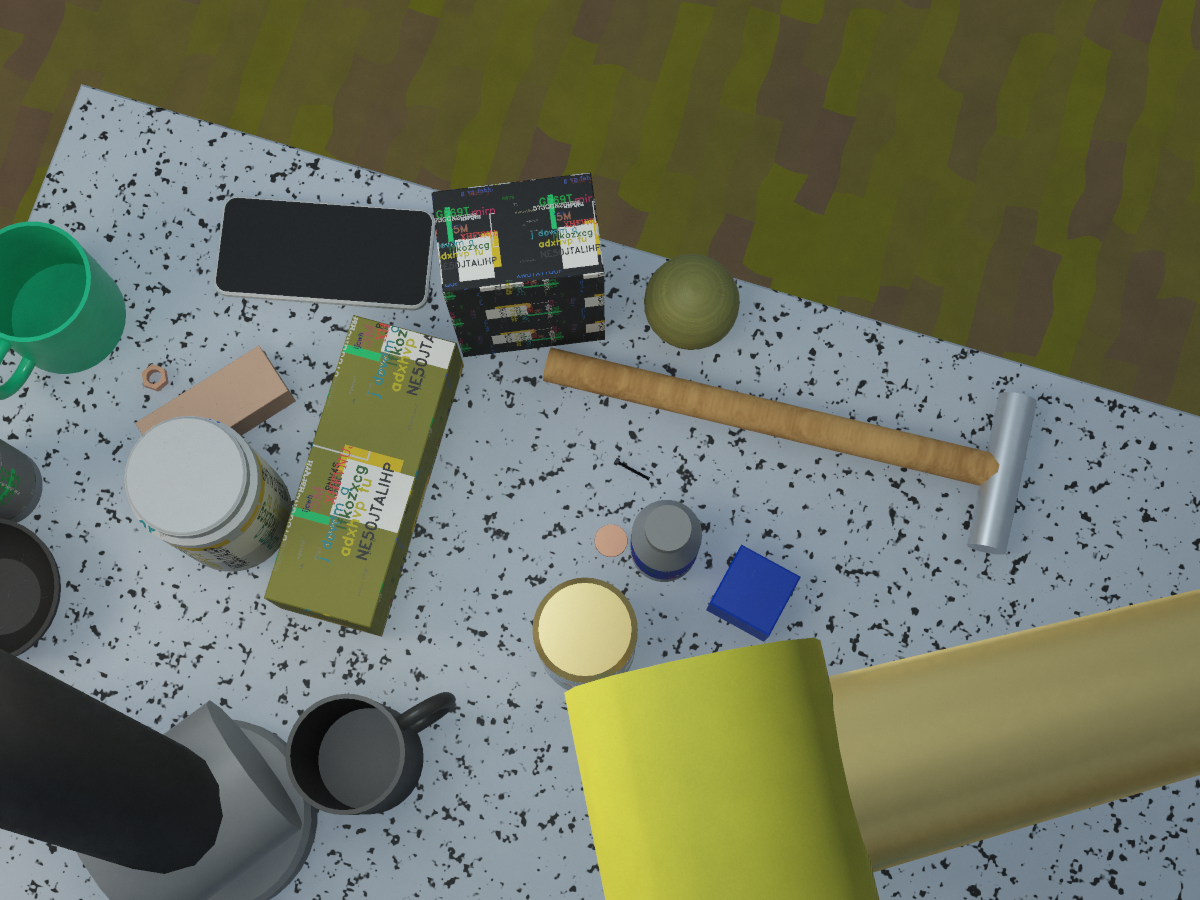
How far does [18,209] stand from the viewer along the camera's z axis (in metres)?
2.069

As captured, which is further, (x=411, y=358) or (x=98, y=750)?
(x=411, y=358)

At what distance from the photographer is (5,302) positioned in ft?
4.162

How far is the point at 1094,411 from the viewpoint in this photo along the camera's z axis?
4.166 feet

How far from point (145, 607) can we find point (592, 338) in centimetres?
36.4

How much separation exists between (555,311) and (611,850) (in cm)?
62.5

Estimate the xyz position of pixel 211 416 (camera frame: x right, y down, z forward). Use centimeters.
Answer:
(-26.8, -2.3, 123.8)

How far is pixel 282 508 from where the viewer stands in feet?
3.988

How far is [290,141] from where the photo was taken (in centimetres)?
208.3

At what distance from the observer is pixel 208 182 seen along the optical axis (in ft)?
4.285

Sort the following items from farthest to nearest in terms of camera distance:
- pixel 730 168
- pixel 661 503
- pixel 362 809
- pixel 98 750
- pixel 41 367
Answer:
pixel 730 168 > pixel 41 367 > pixel 661 503 > pixel 362 809 > pixel 98 750

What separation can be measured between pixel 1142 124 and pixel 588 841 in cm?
125.4

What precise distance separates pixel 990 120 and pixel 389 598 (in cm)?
115.2

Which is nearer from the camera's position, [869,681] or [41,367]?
[869,681]

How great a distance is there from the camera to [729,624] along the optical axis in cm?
124.2

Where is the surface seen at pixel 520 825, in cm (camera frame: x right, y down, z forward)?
(-5.4, 25.4, 121.6)

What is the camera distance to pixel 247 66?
2102 millimetres
